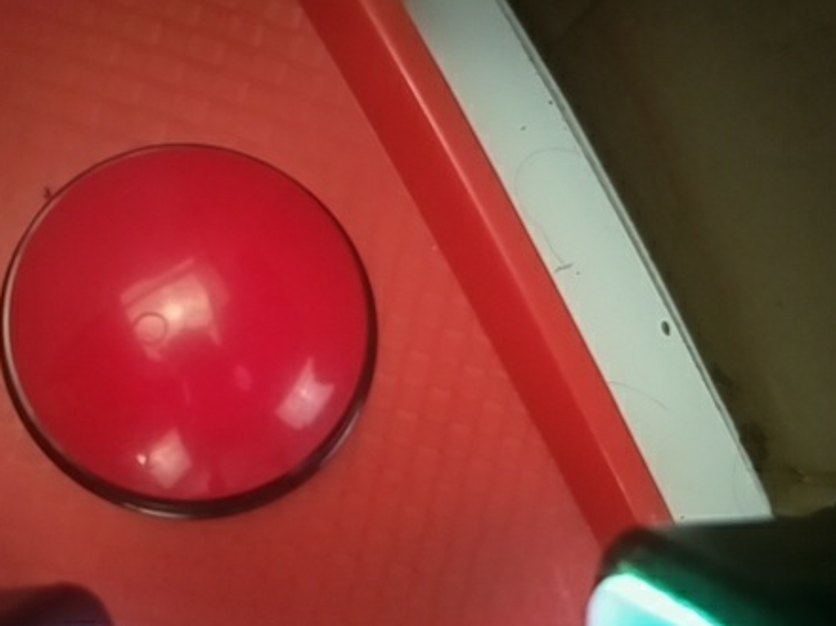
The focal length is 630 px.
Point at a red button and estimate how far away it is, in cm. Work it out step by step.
Position in the image: (190, 334)
Edge pixels: (0, 331), (374, 331)
Size in the image = 374 - 0 = 374 px
True size ≈ 7.3 cm
Distance = focal length * true size / size in the image = 630 * 7.3 / 374 = 12.3 cm
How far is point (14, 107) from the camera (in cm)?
14.3
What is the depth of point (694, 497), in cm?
19.9
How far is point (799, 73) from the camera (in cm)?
14.0
